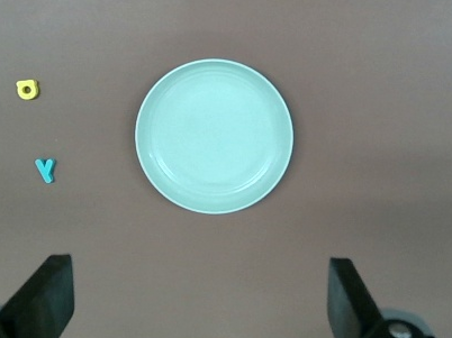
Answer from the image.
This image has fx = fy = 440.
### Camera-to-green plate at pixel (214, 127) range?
56.8 centimeters

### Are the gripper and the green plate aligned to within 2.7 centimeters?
Yes

